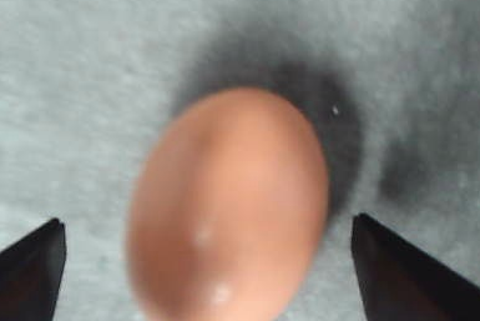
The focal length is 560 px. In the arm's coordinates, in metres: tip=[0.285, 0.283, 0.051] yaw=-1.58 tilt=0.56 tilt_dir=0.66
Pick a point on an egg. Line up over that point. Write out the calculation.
Egg: pixel (230, 206)
Spot straight below the gripper: (212, 234)
Gap right in the picture ≈ 0.007 m
Gap up in the picture ≈ 0.007 m
Picture right, in the arm's axes = (cos(yaw), sin(yaw)) = (cos(-1.58), sin(-1.58)) = (-0.009, -1.000)
Picture up, in the arm's axes = (-sin(yaw), cos(yaw)) = (1.000, -0.009)
Move = gap right × picture right + gap up × picture up = 0.007 × (-0.009, -1.000) + 0.007 × (1.000, -0.009) = (0.007, -0.007) m
Goal = tip + move = (0.285, 0.283) + (0.007, -0.007) = (0.292, 0.276) m
Length of the move = √(0.007² + (-0.007)²) = 0.010 m
Lined up before moving (within 0.02 m)? 0.010 < 0.02, so yes
